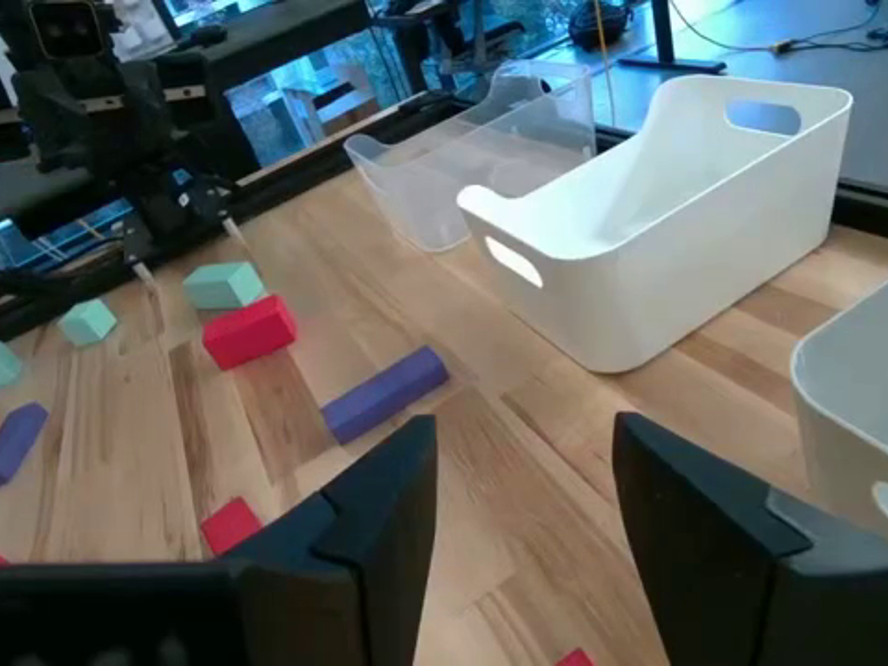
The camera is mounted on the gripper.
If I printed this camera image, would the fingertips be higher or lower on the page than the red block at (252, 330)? Lower.
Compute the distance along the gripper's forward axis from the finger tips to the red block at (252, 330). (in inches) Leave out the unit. 12.5
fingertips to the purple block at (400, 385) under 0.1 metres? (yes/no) No.
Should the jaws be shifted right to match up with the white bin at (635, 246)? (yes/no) Yes.
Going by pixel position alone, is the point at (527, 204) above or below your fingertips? Above.
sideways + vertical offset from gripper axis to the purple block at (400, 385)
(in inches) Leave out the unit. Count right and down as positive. [-2.2, 3.8]
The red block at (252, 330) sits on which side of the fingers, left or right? left
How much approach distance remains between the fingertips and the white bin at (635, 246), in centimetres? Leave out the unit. 17.3
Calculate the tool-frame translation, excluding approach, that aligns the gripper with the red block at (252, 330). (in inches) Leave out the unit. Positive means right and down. [-6.9, 3.8]
